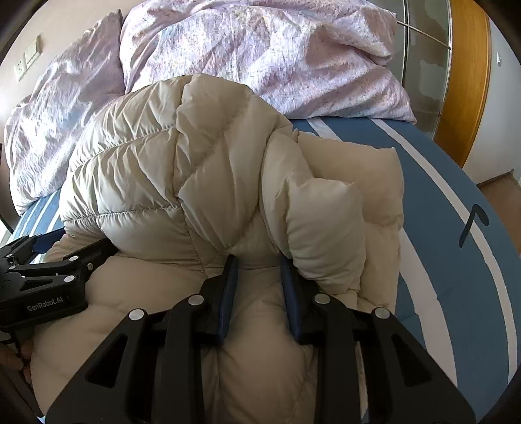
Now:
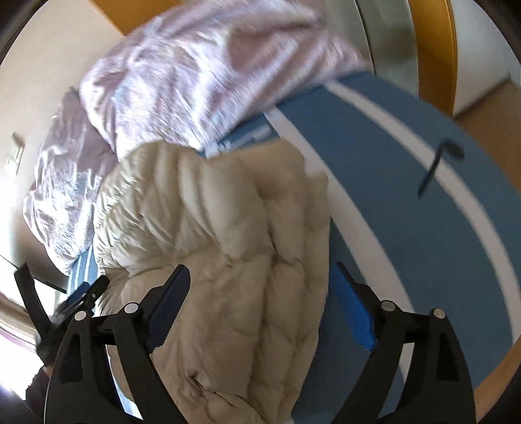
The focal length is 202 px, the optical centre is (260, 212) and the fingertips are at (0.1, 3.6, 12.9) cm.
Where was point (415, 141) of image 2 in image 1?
[455, 198]
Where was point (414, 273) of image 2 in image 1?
[456, 316]
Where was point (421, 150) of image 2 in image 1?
[459, 208]
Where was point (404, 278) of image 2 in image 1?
[448, 318]
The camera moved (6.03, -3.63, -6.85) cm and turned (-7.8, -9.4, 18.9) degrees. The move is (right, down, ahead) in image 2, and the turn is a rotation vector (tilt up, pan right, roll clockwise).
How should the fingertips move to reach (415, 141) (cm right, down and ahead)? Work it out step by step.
Same point in image 1: (455, 198)
Lens distortion: too large to triangulate
Estimated depth: about 18.9 cm
Right of the camera: about 19.8 cm
Down from the camera: about -9.0 cm
From the fingertips = (right, down, depth) - fingertips = (19.8, -9.0, 18.9) - (0.1, 3.6, 12.9) = (19.7, -12.6, 6.0) cm
Would the fingertips close on that exact spot? no
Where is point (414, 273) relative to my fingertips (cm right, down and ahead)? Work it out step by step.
Same point in image 1: (456, 316)
Lens distortion: too large to triangulate
Estimated depth: about 13.5 cm
Right of the camera: about 13.7 cm
Down from the camera: about 5.4 cm
From the fingertips = (right, down, depth) - fingertips = (13.7, 5.4, 13.5) - (0.1, 3.6, 12.9) = (13.6, 1.8, 0.6) cm
Would the fingertips close on that exact spot? no
